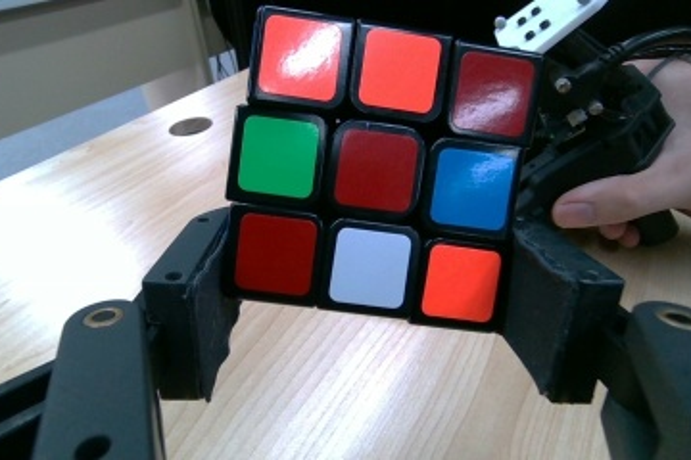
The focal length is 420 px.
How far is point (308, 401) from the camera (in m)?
0.20
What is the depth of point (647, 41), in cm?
19.6
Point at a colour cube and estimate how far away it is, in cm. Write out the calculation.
Pixel: (382, 131)
Edges: (355, 311), (398, 26)
Size in pixels = sqrt((398 - 355)^2 + (311 - 26)^2) = 288 px
Actual size ≈ 6.1 cm
Distance from the camera = focal length * actual size / size in pixels = 420 * 6.1 / 288 = 8.9 cm
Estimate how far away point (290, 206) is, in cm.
9.0
